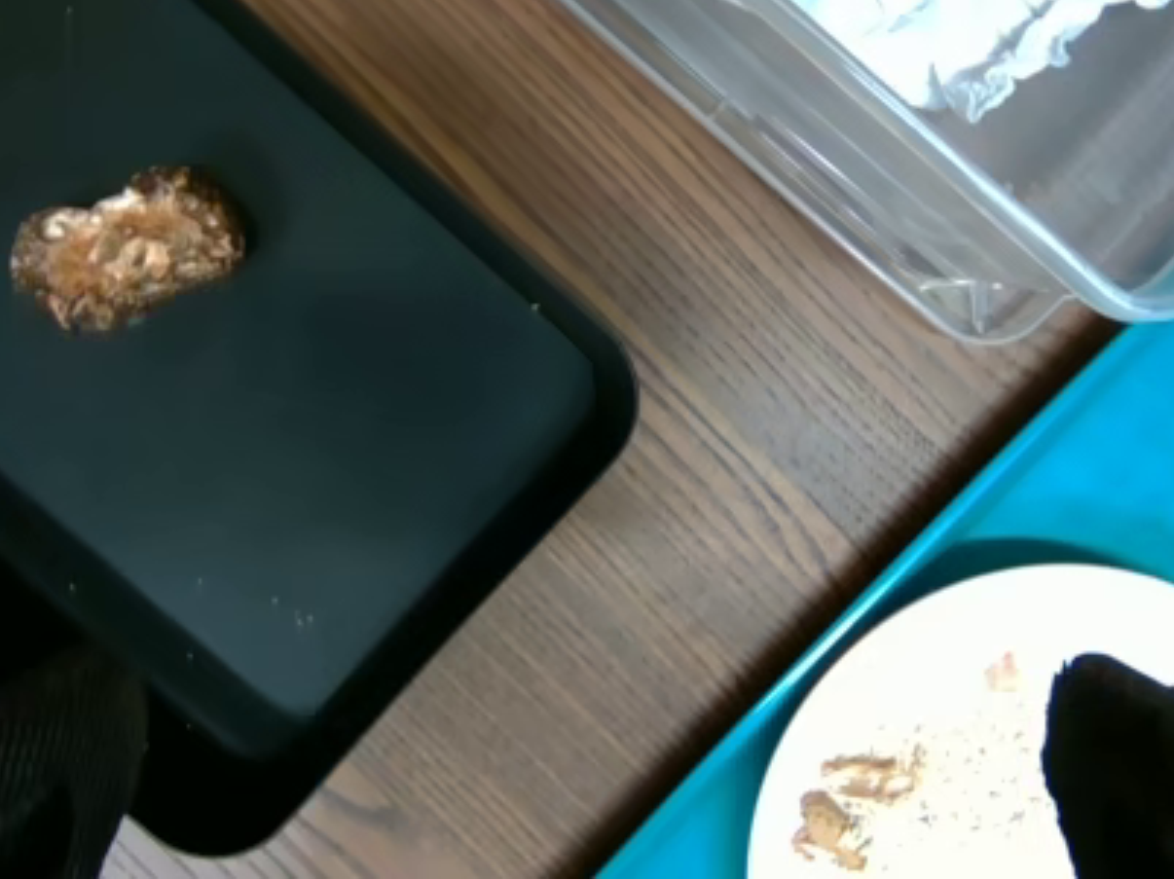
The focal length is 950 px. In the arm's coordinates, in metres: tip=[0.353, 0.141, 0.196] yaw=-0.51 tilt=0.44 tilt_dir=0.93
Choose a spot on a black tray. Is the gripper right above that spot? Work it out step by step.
Black tray: at (235, 489)
Where the gripper would land: (557, 451)
Gap right in the picture ≈ -0.101 m
Gap up in the picture ≈ -0.013 m
Picture right, in the arm's axes = (cos(yaw), sin(yaw)) = (cos(-0.51), sin(-0.51)) = (0.873, -0.488)
Picture up, in the arm's axes = (-sin(yaw), cos(yaw)) = (0.488, 0.873)
Move = gap right × picture right + gap up × picture up = -0.101 × (0.873, -0.488) + (-0.013) × (0.488, 0.873) = (-0.095, 0.038) m
Target = tip + move = (0.353, 0.141) + (-0.095, 0.038) = (0.258, 0.179) m
Length of the move = √((-0.095)² + 0.038²) = 0.102 m
Lined up (within 0.02 m)? 0.102 ≥ 0.02, so no
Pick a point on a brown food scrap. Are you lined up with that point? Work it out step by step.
Brown food scrap: at (112, 255)
Where the gripper would land: (557, 451)
Gap right in the picture ≈ -0.128 m
Gap up in the picture ≈ 0.058 m
Picture right, in the arm's axes = (cos(yaw), sin(yaw)) = (cos(-0.51), sin(-0.51)) = (0.873, -0.488)
Picture up, in the arm's axes = (-sin(yaw), cos(yaw)) = (0.488, 0.873)
Move = gap right × picture right + gap up × picture up = -0.128 × (0.873, -0.488) + 0.058 × (0.488, 0.873) = (-0.083, 0.113) m
Target = tip + move = (0.353, 0.141) + (-0.083, 0.113) = (0.270, 0.254) m
Length of the move = √((-0.083)² + 0.113²) = 0.140 m
Lined up (within 0.02 m)? 0.140 ≥ 0.02, so no
